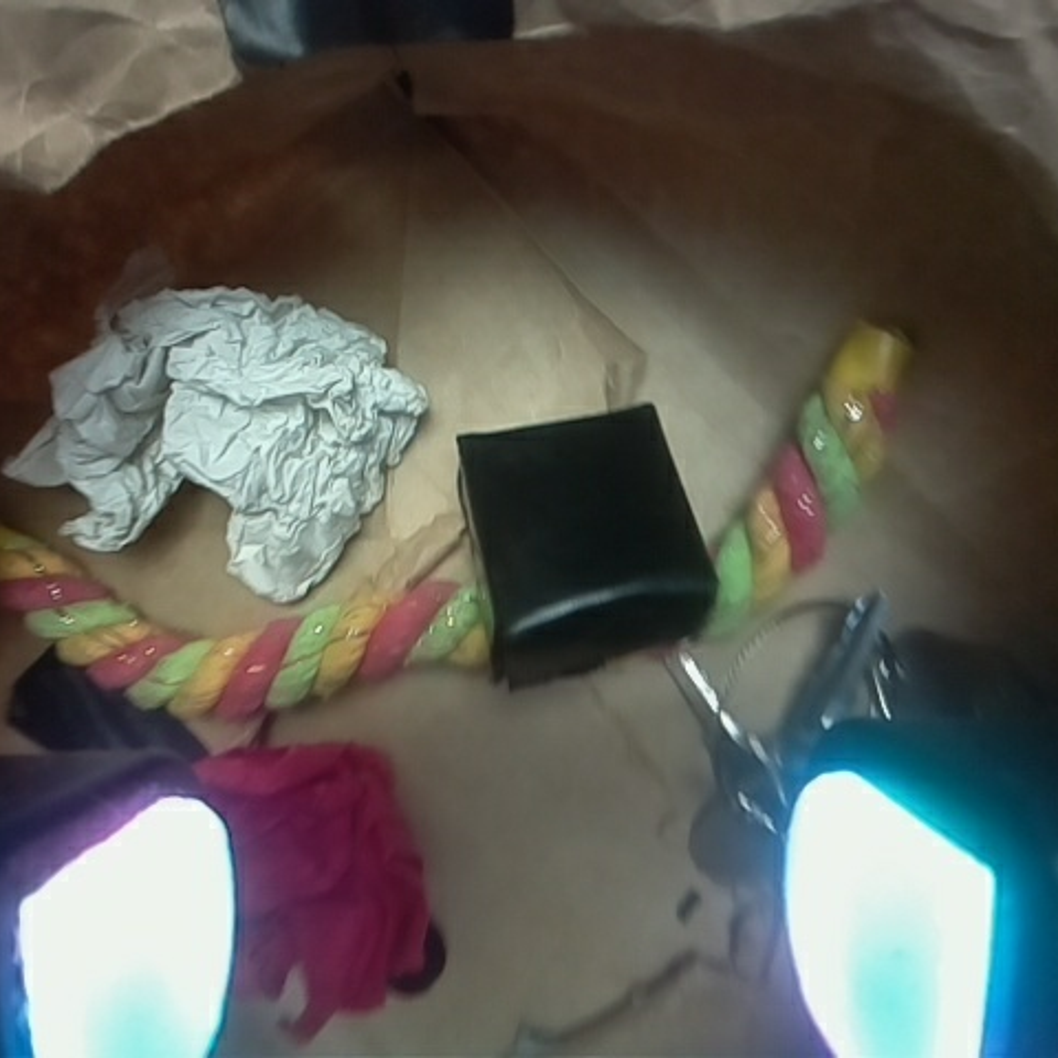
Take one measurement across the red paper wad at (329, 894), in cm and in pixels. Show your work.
Real size ≈ 5.0 cm
Opposite edges: (290, 746), (361, 1010)
Apparent size = √((361 - 290)² + (1010 - 746)²) = 273 px
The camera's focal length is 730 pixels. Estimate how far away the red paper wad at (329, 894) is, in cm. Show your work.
Distance from the camera = focal length · real size / apparent size = 730 · 5.0 / 273 = 13.4 cm
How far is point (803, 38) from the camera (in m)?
0.082
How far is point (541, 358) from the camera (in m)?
0.165
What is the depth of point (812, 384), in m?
0.154
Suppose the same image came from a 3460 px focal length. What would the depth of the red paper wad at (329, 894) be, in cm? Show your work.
Distance from the camera = focal length · real size / apparent size = 3460 · 5.0 / 273 = 63.4 cm
